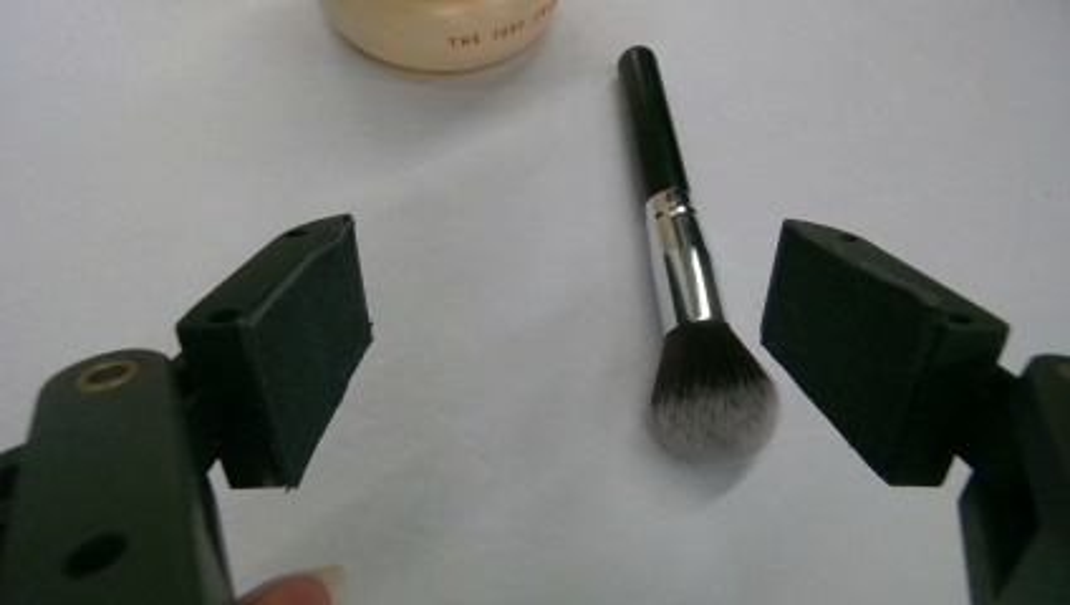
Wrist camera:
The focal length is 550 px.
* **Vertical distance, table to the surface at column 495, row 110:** 0.0 centimeters.
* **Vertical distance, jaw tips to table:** 6.6 centimeters.
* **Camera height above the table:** 15.8 centimeters.
